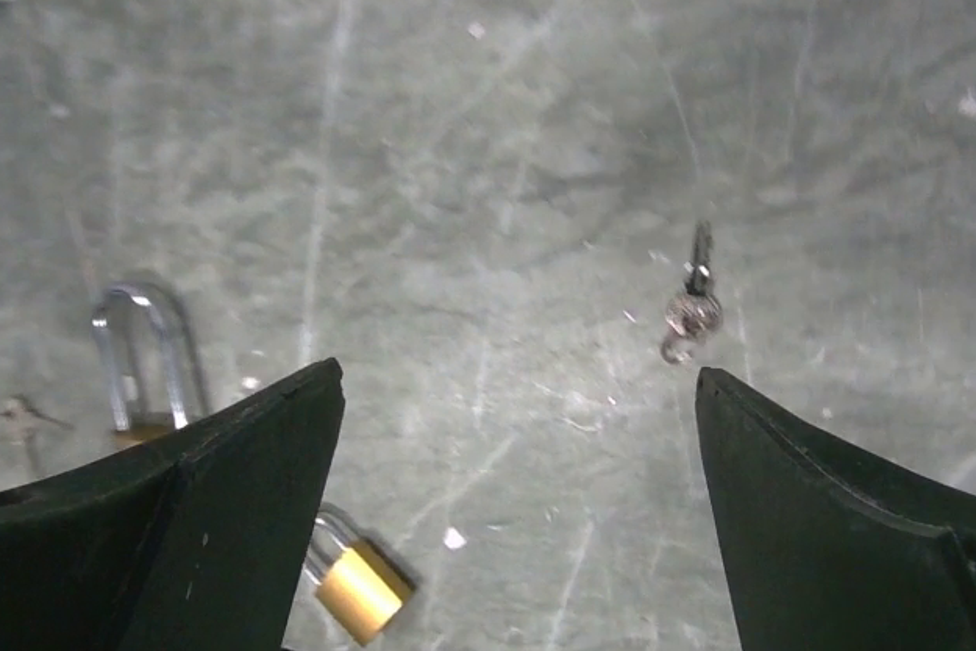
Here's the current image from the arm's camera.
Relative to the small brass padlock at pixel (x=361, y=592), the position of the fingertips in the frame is higher.
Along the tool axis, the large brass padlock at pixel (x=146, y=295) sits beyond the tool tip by 0.102 m.
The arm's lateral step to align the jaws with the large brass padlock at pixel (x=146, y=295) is 0.164 m left.
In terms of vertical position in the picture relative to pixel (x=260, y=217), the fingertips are further down.
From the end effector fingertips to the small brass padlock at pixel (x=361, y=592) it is 0.169 m.
